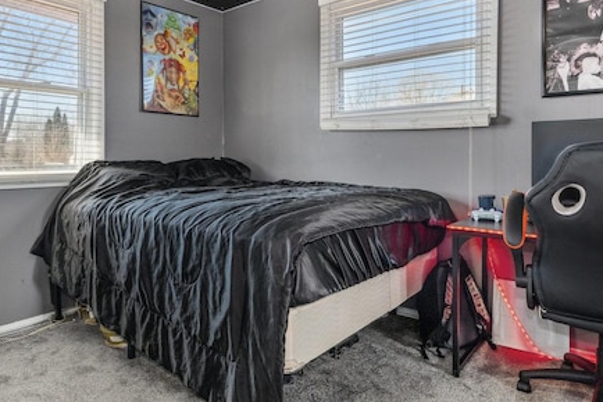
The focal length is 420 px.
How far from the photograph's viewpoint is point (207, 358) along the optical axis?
172 centimetres

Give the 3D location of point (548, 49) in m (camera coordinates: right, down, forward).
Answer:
(1.35, -0.84, 2.31)

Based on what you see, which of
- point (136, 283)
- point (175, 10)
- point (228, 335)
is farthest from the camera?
point (175, 10)

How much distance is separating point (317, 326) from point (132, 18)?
2.78 meters

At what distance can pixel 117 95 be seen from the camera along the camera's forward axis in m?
3.05

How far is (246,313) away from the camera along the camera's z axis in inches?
60.0

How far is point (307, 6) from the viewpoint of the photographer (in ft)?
10.7

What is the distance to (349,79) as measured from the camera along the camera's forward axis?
310cm

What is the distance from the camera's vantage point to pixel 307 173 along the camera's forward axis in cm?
338

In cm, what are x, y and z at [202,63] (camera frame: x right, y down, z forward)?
(-92, -127, 368)

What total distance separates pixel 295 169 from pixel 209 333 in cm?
201

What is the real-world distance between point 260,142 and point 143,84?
110cm

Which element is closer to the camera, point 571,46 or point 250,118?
point 571,46

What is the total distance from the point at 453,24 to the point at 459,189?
3.42ft

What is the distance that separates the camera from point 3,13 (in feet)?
7.87

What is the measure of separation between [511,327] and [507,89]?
1361mm

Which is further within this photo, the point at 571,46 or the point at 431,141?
the point at 431,141

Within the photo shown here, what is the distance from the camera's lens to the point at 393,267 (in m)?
2.05

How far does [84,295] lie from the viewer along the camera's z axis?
2362mm

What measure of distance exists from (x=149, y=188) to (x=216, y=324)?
133 cm

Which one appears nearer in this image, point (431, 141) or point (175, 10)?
point (431, 141)

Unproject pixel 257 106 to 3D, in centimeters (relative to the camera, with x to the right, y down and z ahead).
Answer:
(-40, -85, 365)

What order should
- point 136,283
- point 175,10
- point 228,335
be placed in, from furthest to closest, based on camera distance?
point 175,10 → point 136,283 → point 228,335
